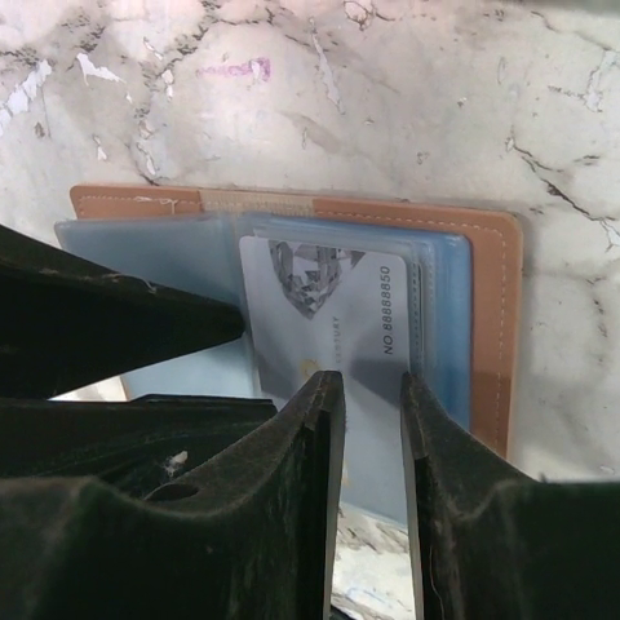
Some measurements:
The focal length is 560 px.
| the light brown leather-look card holder near (100, 200) depth along approach from the gripper tips | 7.6 cm |
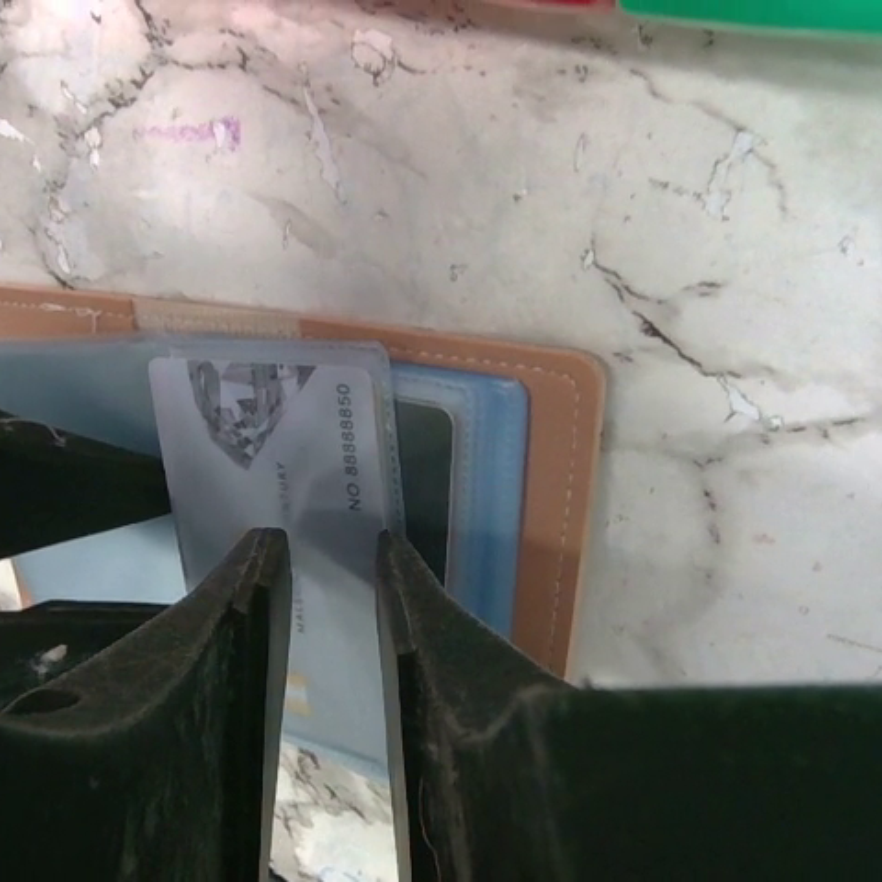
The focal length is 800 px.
| the light brown leather-look card holder near (0, 311) depth along approach from the gripper tips | 7.1 cm |
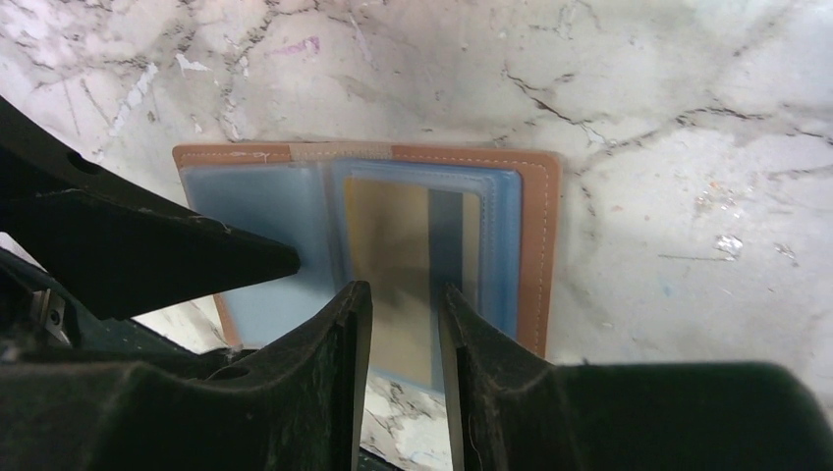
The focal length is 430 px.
| the light brown leather-look card holder near (536, 166) depth along approach from the gripper tips | 2.1 cm |
